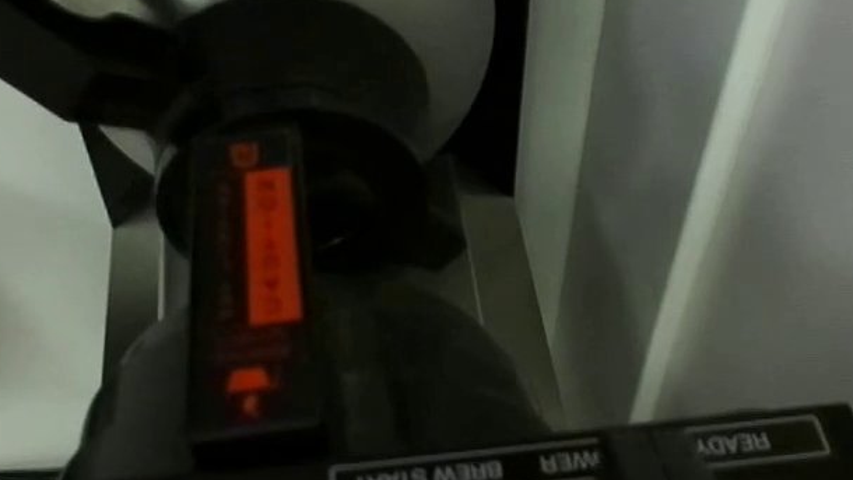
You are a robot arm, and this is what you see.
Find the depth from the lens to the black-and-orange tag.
202 millimetres
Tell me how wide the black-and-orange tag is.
22 millimetres
